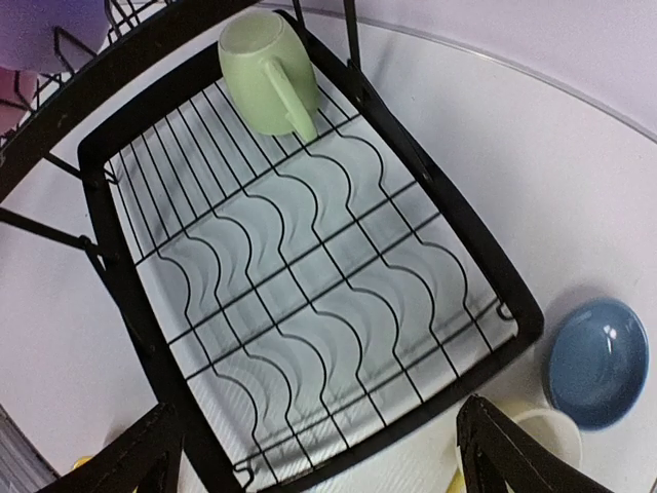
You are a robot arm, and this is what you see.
Measured from the camera, the point at [303, 216] is 316 mm away.
The Euclidean distance from the point at [275, 364] to the point at [303, 216] measures 132 mm.
distance from the point at [76, 309] to the point at [329, 114] is roughly 368 mm
The difference in camera distance, the point at [378, 19] minus the point at [355, 96], is 81 mm.
The z-distance from the camera to the point at [270, 156] is 337 mm.
Of the point at [76, 309] and the point at [275, 364], the one sitting further away is the point at [76, 309].
